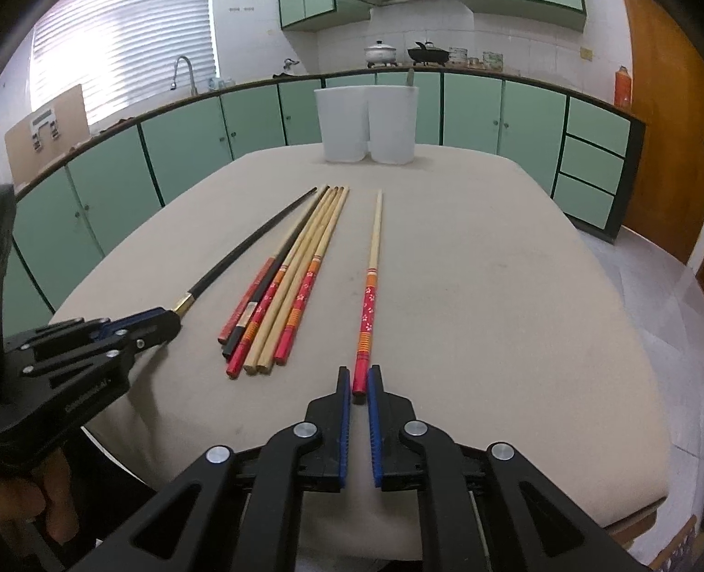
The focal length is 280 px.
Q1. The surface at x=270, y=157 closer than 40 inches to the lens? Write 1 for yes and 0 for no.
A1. 1

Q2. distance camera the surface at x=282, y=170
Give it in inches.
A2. around 16.2 inches

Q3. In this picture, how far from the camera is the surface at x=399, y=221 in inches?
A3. around 9.7 inches

